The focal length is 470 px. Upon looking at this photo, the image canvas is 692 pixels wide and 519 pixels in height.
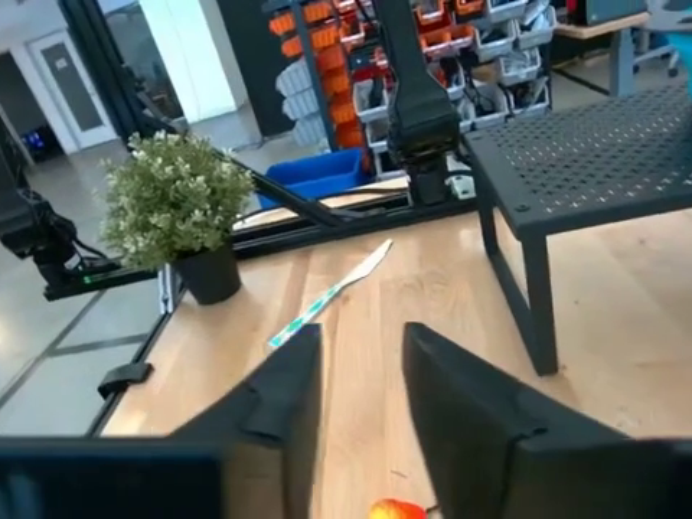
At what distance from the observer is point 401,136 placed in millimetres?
584

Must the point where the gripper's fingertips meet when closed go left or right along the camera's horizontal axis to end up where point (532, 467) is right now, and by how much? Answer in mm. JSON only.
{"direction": "right", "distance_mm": 18}

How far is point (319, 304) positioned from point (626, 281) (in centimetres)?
30.1

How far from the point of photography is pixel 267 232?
0.713m

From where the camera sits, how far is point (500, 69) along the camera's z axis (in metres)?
2.083

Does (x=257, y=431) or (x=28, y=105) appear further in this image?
(x=28, y=105)

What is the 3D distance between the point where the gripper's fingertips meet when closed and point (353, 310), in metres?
0.401

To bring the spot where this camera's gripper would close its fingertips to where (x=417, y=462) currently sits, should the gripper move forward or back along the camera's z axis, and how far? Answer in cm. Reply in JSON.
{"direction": "forward", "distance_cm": 22.0}

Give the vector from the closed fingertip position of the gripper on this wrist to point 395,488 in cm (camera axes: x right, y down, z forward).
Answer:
(3.0, 13.6, 20.6)

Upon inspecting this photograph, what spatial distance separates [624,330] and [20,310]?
3.447 meters

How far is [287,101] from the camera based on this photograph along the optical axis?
269.8cm

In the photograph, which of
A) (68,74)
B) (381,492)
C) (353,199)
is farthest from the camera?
(68,74)

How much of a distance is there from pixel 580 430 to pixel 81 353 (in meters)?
2.593

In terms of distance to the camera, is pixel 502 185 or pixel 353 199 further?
pixel 353 199

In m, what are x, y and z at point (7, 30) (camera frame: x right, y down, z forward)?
(-3.320, -2.247, 4.308)

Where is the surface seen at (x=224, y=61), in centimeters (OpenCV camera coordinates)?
(-127.2, -206.4, 475.1)

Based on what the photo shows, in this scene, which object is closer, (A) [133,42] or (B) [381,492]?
(B) [381,492]

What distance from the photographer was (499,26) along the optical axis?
2021 millimetres

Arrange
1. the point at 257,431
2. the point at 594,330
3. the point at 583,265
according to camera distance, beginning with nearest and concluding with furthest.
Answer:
the point at 257,431 < the point at 594,330 < the point at 583,265

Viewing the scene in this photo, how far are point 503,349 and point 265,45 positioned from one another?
436.6cm

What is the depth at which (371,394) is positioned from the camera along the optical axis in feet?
1.297

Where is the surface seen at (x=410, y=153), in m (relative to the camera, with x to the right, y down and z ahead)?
(0.081, -0.136, 0.601)

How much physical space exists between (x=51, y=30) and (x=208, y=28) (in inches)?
60.21

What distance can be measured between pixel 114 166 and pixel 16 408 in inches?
79.13

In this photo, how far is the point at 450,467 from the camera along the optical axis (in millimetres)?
77

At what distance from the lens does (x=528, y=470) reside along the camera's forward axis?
0.054 m

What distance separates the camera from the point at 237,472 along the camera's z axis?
1.42 inches
